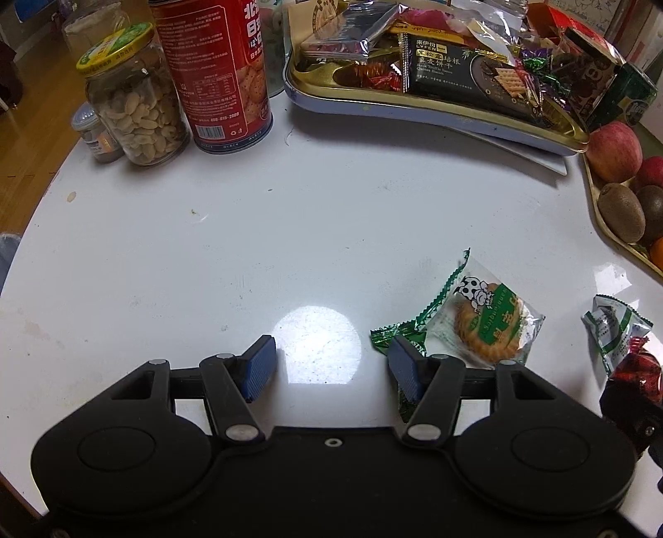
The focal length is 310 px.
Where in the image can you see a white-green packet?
[613, 326]

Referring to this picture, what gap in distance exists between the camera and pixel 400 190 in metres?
0.228

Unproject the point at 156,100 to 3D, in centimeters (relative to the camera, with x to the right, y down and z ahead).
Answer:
(-13.6, -12.9, 18.1)

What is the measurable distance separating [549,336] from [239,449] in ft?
0.730

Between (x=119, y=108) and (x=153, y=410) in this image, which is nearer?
(x=153, y=410)

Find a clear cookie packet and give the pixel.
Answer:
(489, 323)

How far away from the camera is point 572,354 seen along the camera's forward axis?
179mm

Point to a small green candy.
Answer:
(397, 337)

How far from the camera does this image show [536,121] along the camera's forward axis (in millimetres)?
199

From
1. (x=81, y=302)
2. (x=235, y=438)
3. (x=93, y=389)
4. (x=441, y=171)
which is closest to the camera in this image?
(x=235, y=438)

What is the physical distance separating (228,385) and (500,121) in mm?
256

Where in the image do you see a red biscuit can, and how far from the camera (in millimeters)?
(216,70), 164 millimeters

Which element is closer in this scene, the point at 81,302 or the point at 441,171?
the point at 81,302

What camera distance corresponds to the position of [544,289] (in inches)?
7.88

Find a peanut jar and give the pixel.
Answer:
(132, 95)

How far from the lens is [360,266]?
0.201 m

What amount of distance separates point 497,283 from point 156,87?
0.919 ft

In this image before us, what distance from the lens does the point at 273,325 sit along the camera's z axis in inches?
7.21

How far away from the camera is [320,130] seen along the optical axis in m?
0.251

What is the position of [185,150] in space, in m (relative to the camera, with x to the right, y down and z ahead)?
(-0.135, -0.108, 0.240)

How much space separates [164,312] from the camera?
0.182 meters

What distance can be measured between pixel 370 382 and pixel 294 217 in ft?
0.401
